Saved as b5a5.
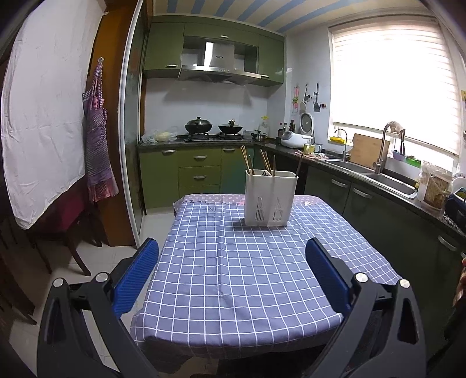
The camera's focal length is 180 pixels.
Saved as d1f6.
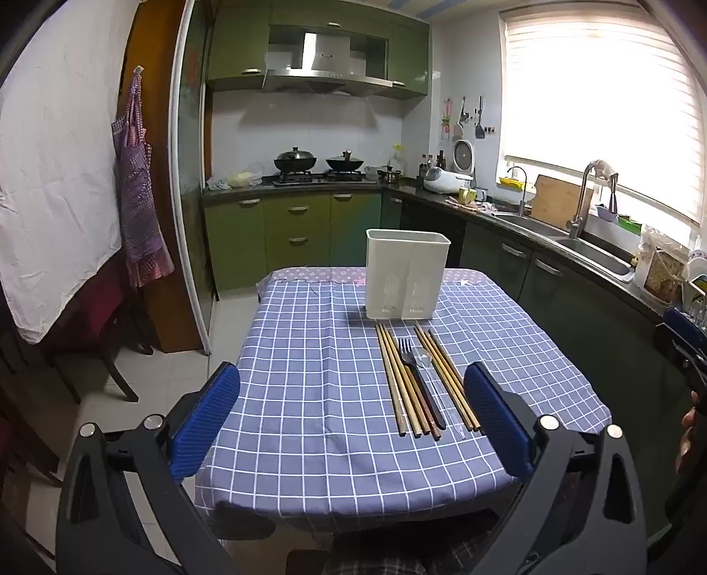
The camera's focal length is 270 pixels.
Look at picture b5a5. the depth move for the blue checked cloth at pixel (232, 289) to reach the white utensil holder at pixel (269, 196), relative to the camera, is farther
